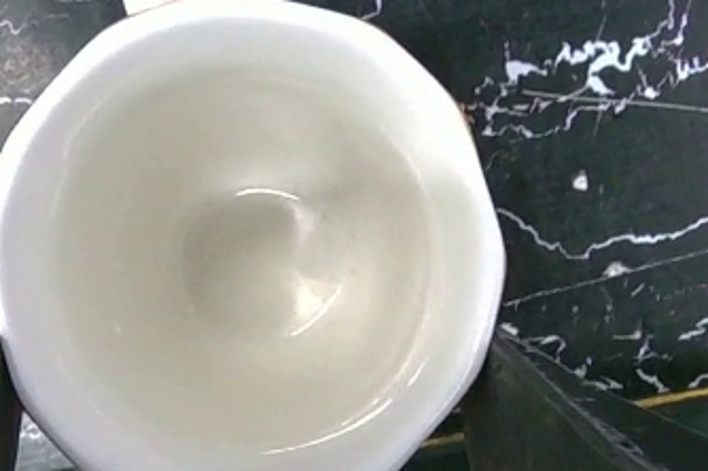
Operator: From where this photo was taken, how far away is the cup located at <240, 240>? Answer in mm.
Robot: Roughly 159 mm from the viewpoint.
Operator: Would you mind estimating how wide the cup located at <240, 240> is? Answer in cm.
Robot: I'd estimate 8.0 cm.
